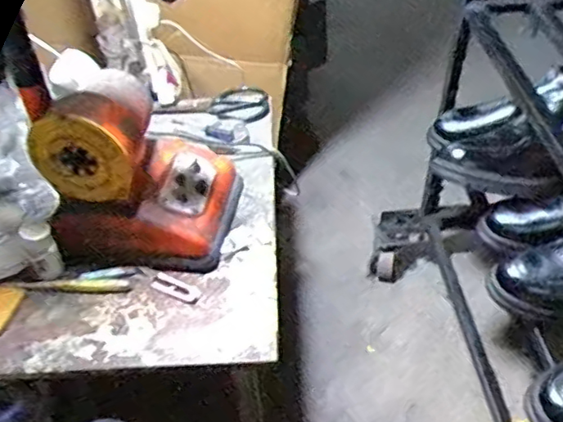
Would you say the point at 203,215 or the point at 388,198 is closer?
the point at 203,215

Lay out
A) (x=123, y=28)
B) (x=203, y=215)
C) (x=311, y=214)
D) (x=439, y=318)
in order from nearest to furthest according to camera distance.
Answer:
(x=203, y=215) < (x=123, y=28) < (x=439, y=318) < (x=311, y=214)

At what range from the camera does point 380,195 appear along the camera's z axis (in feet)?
4.584

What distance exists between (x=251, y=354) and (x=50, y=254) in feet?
0.980

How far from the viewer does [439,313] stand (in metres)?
1.183

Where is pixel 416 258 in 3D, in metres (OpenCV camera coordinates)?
(0.284, 0.099, 1.253)

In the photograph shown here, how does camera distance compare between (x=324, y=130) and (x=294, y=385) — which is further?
(x=324, y=130)

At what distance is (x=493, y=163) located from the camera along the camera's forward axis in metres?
0.845

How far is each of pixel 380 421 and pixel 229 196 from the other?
0.502 meters

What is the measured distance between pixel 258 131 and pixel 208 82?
0.265 m

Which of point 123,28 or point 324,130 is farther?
point 324,130

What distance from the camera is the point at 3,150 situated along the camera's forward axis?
0.877m

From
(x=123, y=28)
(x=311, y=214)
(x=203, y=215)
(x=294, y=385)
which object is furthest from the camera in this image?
(x=311, y=214)

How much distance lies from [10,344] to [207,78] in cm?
67.2

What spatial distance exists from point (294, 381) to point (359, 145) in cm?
69.6

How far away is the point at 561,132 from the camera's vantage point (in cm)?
83.5

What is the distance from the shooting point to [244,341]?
0.723 metres

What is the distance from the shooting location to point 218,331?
73.7 cm

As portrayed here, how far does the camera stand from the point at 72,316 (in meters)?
0.764

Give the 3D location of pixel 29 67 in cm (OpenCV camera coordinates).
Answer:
(-33.0, -18.8, 77.8)

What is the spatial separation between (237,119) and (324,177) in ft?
1.375

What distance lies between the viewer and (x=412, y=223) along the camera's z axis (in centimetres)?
121.2

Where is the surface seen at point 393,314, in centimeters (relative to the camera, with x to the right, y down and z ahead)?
(22.7, 21.1, 120.9)
